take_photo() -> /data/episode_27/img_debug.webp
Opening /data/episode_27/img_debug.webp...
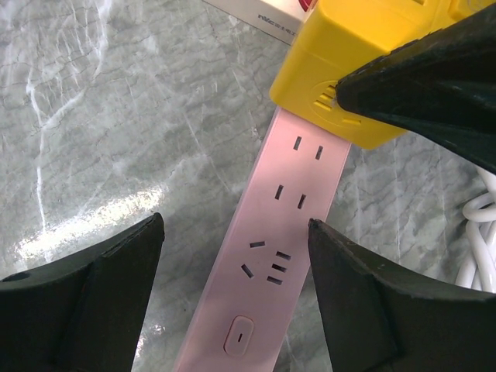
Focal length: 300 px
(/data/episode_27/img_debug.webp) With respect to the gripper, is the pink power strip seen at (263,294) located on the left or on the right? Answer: right
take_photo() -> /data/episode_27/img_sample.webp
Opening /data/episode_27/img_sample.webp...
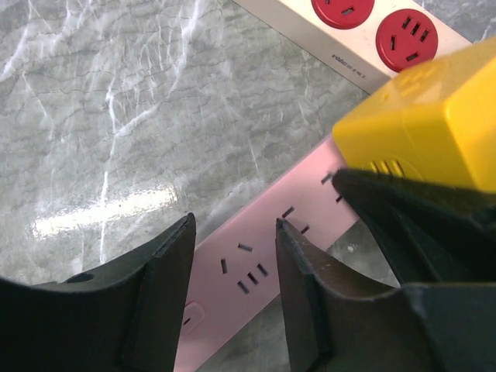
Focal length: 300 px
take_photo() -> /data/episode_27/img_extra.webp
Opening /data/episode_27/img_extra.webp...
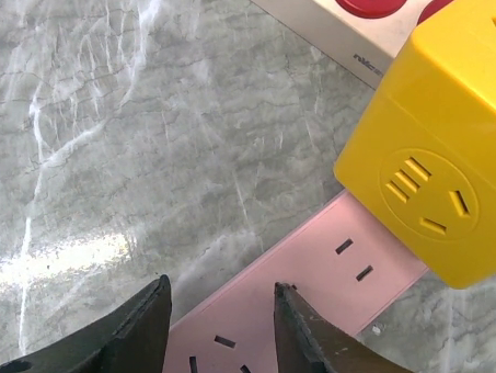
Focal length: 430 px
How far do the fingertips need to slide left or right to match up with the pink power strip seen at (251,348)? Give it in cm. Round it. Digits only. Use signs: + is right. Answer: 1
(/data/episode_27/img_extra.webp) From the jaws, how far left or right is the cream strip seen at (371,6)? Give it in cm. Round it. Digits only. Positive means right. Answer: 6
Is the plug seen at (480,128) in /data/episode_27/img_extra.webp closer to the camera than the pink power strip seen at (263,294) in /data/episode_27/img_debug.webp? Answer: yes
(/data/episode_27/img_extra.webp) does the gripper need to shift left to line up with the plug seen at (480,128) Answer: no
